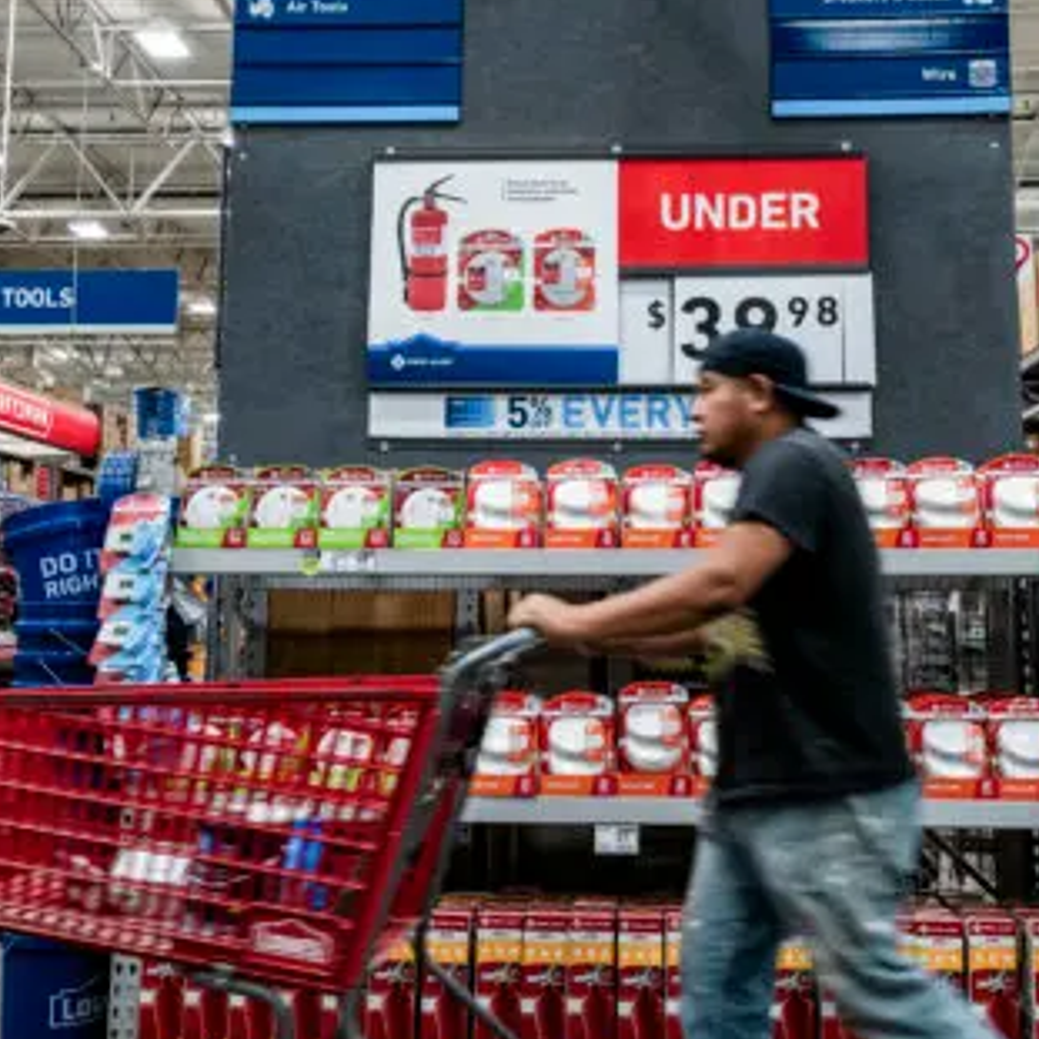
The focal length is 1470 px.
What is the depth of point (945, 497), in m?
3.188
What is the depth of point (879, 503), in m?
3.203
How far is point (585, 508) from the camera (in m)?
3.285
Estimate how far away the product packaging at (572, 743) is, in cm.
320.9
